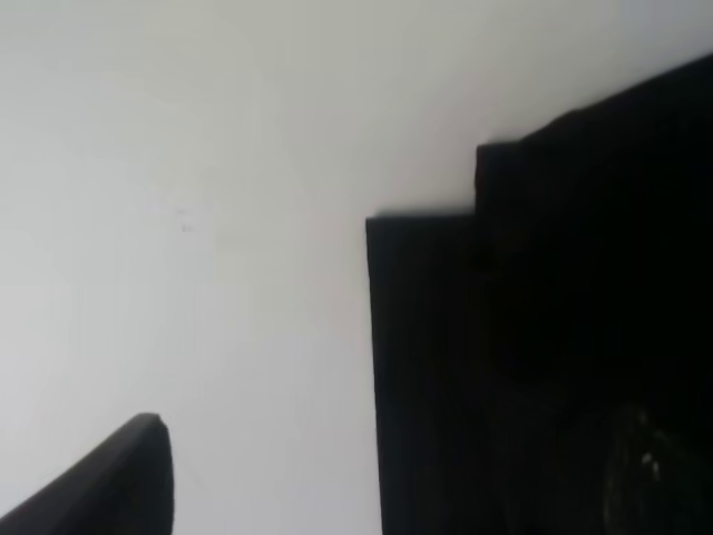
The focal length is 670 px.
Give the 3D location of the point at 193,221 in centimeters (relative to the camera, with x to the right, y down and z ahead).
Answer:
(-4.7, -1.4, 18.9)

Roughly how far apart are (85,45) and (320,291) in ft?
0.293

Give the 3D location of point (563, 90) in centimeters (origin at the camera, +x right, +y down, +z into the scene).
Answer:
(5.1, -4.7, 17.5)

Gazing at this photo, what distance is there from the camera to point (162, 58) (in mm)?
176

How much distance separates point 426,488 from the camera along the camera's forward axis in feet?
0.674

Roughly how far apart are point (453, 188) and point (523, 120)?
2.5 cm

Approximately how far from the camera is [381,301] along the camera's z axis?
0.635 feet

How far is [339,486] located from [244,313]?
6.3cm

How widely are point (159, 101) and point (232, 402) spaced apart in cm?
9.0

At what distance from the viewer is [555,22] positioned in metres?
0.169

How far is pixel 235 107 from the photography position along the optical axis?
0.587 ft

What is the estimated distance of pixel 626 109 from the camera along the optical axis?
0.571 ft

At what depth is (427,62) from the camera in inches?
6.80

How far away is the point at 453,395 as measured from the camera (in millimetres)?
196

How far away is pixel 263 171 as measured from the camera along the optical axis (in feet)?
0.603

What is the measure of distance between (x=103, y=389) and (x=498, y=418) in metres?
0.119

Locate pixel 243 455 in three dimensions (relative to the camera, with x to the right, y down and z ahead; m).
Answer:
(-0.037, 0.057, 0.211)

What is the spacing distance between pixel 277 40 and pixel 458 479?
0.134 m
